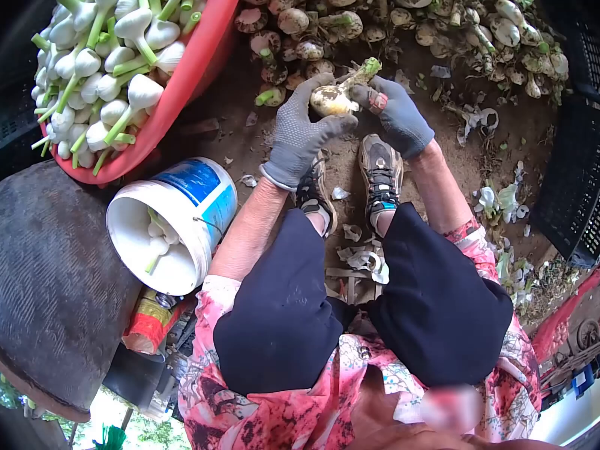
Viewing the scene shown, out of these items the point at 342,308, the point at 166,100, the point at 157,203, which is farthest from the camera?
the point at 342,308

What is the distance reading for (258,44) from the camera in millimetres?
307

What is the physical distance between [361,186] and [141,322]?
709 millimetres

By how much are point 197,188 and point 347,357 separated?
413 mm

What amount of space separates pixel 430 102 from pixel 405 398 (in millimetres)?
523

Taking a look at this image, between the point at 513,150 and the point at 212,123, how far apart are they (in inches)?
30.02

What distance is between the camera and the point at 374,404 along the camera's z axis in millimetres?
157

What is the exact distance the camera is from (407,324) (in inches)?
6.73

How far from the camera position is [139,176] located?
48.9 cm

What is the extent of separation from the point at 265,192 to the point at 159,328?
1.840 ft

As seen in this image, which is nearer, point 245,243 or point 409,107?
point 409,107

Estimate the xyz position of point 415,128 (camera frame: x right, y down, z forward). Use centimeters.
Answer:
(13.8, -11.8, 23.7)

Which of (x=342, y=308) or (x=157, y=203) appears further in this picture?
(x=342, y=308)

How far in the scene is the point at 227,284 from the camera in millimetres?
314

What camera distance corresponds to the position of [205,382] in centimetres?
16.9

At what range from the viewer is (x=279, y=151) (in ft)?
0.867

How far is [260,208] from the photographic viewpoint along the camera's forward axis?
296 millimetres

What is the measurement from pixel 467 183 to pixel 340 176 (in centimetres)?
33.6

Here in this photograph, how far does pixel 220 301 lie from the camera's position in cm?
26.4

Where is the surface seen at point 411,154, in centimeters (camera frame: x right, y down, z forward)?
(14.2, -9.2, 26.2)

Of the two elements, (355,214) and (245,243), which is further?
(355,214)

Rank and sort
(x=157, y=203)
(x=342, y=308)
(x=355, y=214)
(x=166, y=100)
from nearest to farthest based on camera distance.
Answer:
(x=166, y=100) → (x=157, y=203) → (x=342, y=308) → (x=355, y=214)

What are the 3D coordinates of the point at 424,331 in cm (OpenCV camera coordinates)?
(9.9, 8.4, 15.0)
